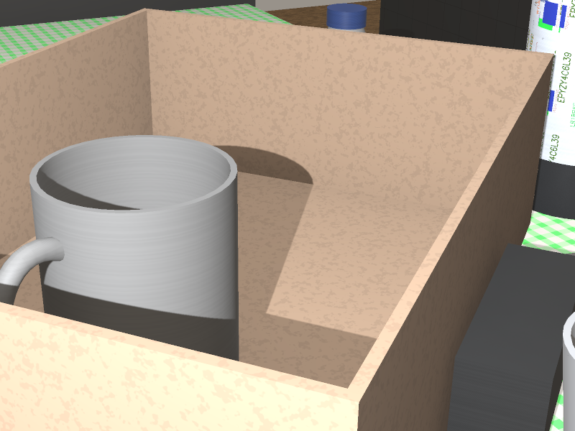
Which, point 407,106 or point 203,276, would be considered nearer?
point 203,276

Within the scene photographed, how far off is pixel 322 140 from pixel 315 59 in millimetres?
60

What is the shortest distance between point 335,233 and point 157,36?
210 millimetres

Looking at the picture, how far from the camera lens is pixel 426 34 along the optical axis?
51.28 inches

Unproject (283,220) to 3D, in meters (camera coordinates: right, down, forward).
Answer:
(-0.003, 0.004, 0.628)

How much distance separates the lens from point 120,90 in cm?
66.8

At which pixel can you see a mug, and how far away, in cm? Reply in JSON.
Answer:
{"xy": [137, 251], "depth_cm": 37.5}

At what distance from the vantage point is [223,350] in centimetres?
42.3

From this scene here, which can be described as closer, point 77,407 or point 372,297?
point 77,407

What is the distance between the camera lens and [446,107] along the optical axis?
0.624m

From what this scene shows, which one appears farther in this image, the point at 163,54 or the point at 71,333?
the point at 163,54

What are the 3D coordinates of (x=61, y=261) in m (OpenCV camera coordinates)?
(-0.095, 0.019, 0.387)

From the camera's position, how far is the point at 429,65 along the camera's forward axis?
617 millimetres

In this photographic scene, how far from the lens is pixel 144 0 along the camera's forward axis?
3.924ft

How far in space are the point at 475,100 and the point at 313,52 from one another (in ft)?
0.386

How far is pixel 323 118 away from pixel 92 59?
167mm

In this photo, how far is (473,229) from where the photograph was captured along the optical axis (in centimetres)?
39.3

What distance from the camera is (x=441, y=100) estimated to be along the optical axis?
62.3 cm
